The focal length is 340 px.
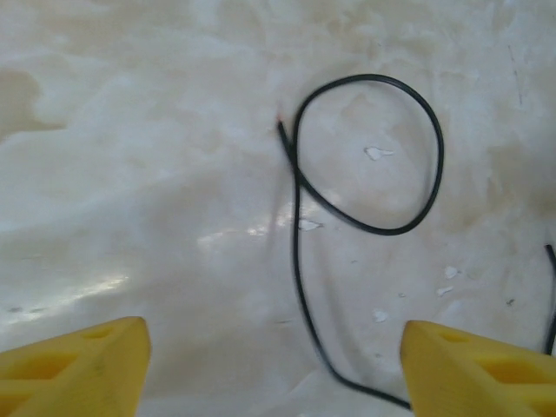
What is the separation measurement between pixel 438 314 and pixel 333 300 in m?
0.059

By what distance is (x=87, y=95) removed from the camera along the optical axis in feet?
0.431

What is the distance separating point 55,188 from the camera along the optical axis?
0.124 metres

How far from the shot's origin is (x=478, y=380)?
0.062 m

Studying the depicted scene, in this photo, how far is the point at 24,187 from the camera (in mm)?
121

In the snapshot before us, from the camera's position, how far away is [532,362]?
2.68 inches

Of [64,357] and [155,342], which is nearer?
[64,357]

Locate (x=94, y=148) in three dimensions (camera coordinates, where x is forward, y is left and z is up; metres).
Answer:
(0.130, 0.068, 0.024)

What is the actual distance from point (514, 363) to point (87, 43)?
0.559 feet

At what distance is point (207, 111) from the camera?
145 mm

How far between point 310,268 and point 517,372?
8.8cm

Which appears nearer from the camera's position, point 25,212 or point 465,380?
point 465,380

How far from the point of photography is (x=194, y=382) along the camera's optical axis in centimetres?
13.1

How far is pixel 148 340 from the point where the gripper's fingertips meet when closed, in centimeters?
3.5

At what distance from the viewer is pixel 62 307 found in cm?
12.0

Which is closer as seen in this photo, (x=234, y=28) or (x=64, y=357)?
(x=64, y=357)

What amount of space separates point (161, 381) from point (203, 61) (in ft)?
0.430

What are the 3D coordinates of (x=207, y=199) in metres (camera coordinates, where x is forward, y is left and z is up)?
(0.141, 0.027, 0.005)

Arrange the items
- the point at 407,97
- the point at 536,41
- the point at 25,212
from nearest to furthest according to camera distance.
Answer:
the point at 25,212
the point at 407,97
the point at 536,41

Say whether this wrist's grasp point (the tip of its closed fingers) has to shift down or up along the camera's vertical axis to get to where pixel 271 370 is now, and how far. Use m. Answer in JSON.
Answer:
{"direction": "down", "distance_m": 0.031}

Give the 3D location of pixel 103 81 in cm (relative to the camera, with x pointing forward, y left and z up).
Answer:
(13.4, 6.7, 5.1)

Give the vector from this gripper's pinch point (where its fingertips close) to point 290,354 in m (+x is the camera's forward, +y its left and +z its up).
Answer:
(0.050, -0.007, -0.026)

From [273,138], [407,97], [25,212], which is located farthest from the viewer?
[407,97]

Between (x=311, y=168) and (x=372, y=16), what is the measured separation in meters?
0.092

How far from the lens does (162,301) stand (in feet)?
0.429

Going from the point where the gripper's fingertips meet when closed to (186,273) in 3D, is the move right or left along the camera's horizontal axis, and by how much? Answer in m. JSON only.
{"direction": "left", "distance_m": 0.035}

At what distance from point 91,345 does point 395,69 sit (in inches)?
7.14
